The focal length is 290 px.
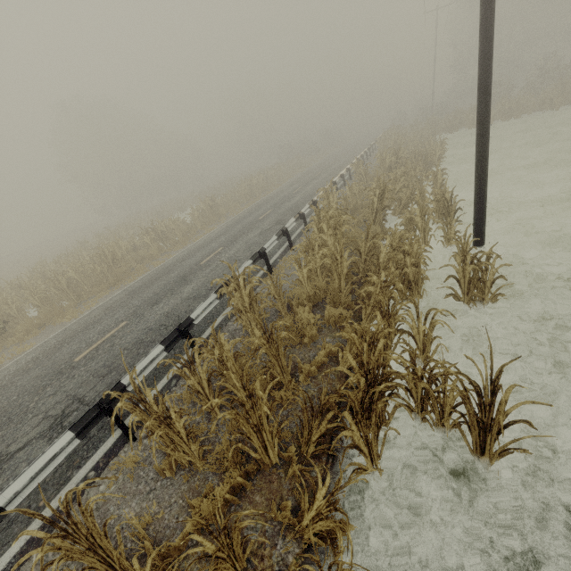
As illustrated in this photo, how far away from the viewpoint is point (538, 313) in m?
5.73

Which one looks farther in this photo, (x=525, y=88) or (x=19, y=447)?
(x=525, y=88)

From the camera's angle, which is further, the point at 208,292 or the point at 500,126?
the point at 500,126

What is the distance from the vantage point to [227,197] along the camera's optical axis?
26141 millimetres

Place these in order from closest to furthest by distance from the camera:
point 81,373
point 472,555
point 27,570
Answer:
point 472,555 → point 27,570 → point 81,373

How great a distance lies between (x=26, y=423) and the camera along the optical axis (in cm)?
604

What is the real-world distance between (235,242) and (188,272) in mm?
3033

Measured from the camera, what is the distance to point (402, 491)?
3.73 meters

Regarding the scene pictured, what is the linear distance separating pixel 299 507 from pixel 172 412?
1.99 m

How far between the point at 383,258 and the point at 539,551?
17.9 ft

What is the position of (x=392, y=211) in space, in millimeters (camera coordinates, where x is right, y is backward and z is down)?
(4610, -12344, -3182)

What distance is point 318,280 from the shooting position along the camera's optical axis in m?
7.30

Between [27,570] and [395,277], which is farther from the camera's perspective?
[395,277]

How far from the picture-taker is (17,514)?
4270mm

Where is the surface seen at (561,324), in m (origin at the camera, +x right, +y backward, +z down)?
(5.18, -5.35, 0.73)

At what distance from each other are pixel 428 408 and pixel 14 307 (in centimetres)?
1672

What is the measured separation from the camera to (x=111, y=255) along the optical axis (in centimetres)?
1505

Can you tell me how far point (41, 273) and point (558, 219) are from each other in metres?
23.4

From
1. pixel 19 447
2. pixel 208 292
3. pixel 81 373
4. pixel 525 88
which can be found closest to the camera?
pixel 19 447
